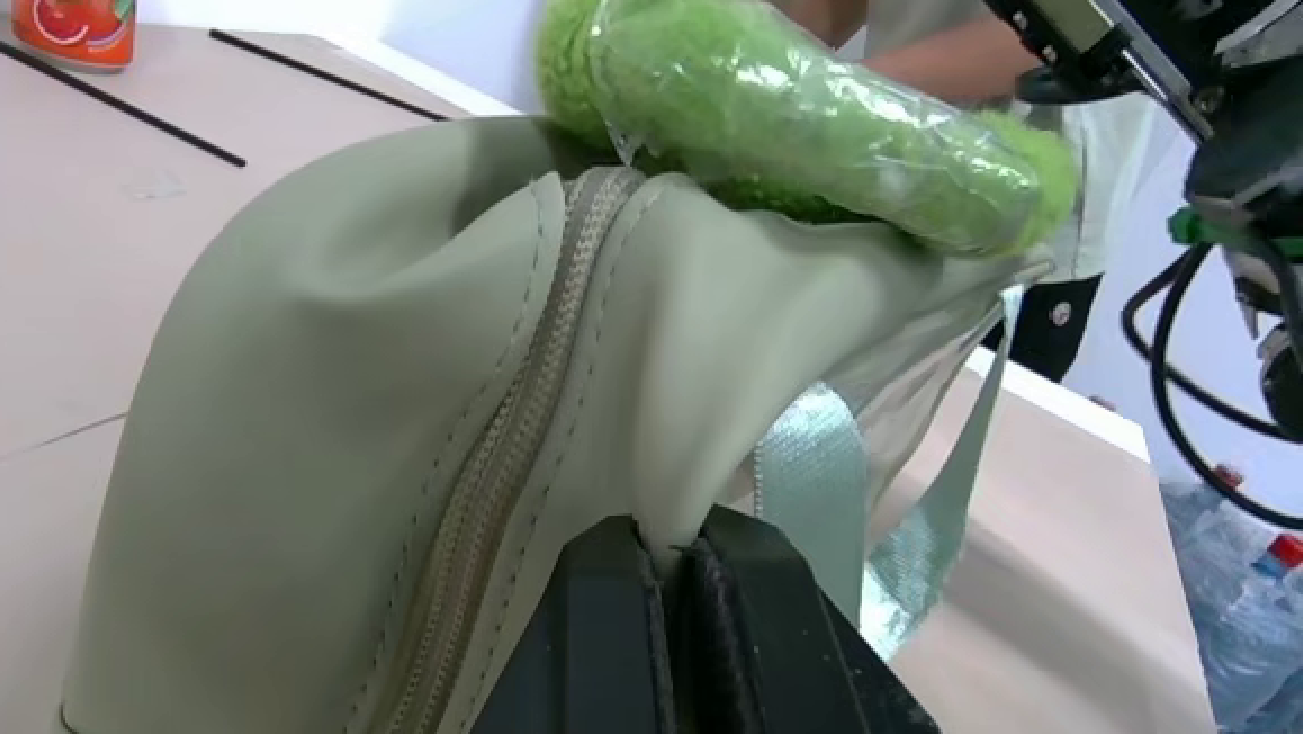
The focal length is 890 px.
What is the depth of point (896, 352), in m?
0.133
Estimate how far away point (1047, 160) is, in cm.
12.4
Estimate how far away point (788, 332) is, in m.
0.107
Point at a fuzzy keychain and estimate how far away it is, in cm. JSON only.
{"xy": [665, 64], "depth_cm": 11.0}
